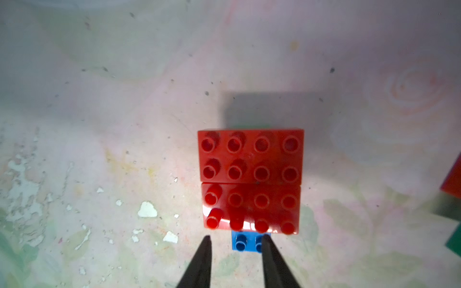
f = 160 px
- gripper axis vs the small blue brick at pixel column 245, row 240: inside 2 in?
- Yes.
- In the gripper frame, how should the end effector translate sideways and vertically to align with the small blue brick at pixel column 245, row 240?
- The gripper should go 0.9 cm right and 2.1 cm down.
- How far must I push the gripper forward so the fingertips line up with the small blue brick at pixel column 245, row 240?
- Something like 1.6 cm.
